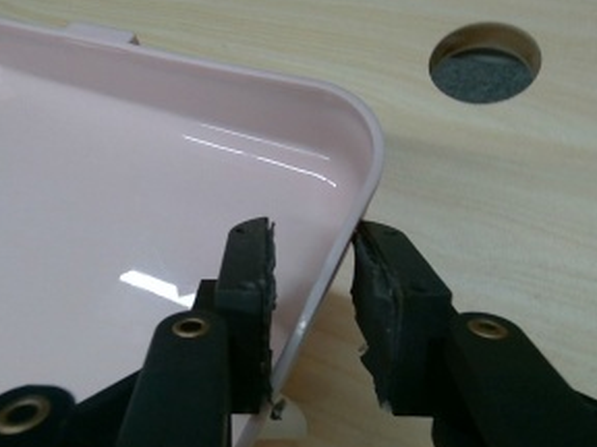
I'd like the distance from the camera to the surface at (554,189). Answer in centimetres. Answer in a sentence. The surface at (554,189) sits 19.2 cm from the camera.
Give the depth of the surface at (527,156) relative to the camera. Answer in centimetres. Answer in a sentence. The camera sees the surface at (527,156) at a depth of 20.0 cm.
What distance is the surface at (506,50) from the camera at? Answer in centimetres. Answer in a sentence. Judging by eye, the surface at (506,50) is 23.4 cm from the camera.
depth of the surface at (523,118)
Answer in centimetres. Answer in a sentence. From the viewpoint of this photo, the surface at (523,118) is 20.7 cm away.
